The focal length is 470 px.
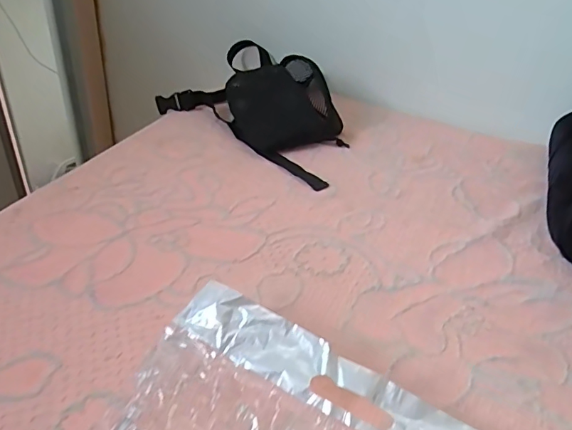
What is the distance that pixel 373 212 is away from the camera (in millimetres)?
592

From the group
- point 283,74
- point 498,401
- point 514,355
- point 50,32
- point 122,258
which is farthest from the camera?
point 50,32

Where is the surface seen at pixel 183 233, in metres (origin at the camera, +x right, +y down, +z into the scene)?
(-0.113, 0.020, 0.525)

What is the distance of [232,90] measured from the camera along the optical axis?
0.763 metres

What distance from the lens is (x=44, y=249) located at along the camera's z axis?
1.573ft

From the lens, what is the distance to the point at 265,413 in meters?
0.351

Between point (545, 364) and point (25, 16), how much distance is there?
1333 millimetres

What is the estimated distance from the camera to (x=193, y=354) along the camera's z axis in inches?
14.63

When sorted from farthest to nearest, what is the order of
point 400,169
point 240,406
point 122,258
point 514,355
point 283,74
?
point 283,74 → point 400,169 → point 122,258 → point 514,355 → point 240,406

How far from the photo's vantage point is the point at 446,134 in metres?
0.780

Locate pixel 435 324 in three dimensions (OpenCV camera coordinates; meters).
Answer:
(0.144, 0.105, 0.454)

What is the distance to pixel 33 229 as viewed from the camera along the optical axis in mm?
500

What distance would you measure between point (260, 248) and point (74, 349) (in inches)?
8.16

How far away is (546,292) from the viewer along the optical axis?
50.7cm

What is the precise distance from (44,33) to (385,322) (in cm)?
122.8

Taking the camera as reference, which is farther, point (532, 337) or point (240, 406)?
point (532, 337)

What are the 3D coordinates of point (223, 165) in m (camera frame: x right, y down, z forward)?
(-0.085, -0.067, 0.639)

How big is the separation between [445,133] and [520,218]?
0.225m

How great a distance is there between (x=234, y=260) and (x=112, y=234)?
0.447 feet

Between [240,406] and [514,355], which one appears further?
[514,355]

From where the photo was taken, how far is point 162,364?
0.367 m

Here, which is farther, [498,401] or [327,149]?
[327,149]

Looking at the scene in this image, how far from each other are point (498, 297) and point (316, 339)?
0.230 metres
